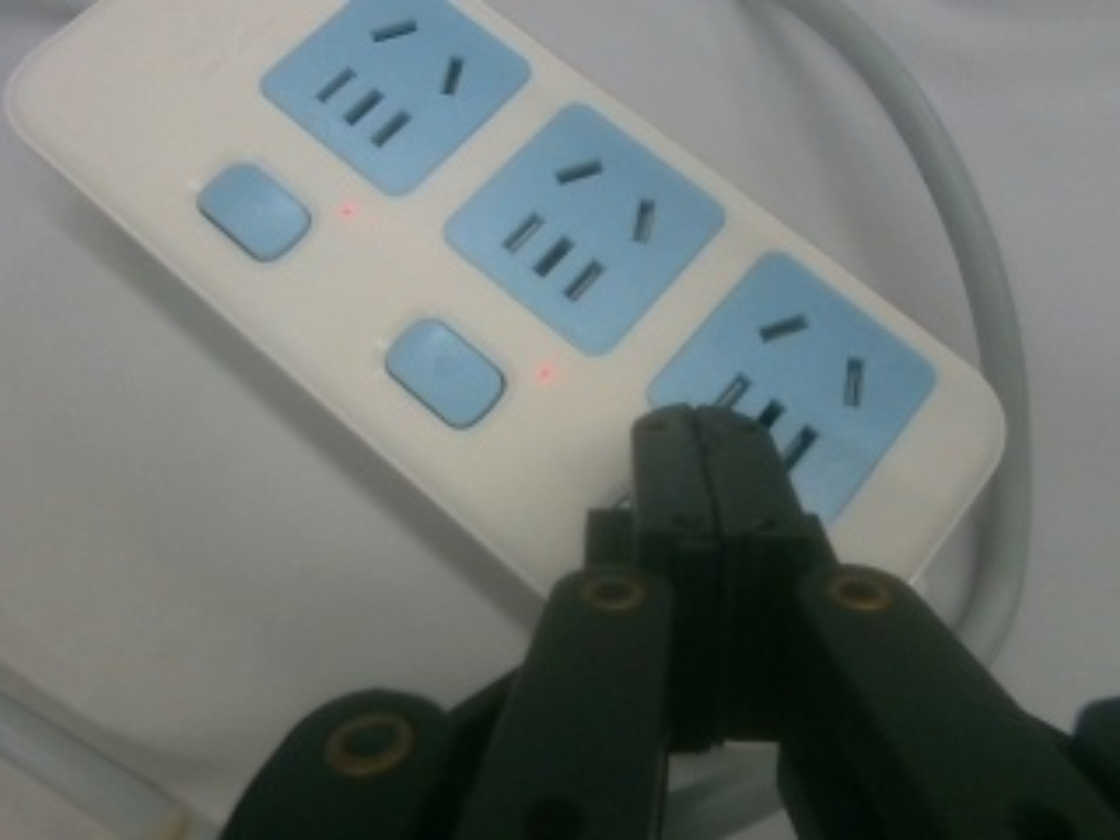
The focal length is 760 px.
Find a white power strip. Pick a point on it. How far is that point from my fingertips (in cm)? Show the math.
Where the fingertips would meet: pixel (685, 464), depth ~ 11.2 cm
White power strip: pixel (463, 299), depth ~ 11.9 cm
Forward = object depth - fingertip depth = 11.9 - 11.2 = 0.7 cm
Right of the fingertips ~ -3.4 cm
Down from the fingertips ~ -2.5 cm
Straight-line distance = sqrt(forward**2 + right**2 + down**2) = sqrt(0.7**2 + (-3.4)**2 + (-2.5)**2) = 4.3 cm
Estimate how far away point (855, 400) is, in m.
0.117
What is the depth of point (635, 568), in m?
0.074
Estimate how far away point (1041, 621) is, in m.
0.140
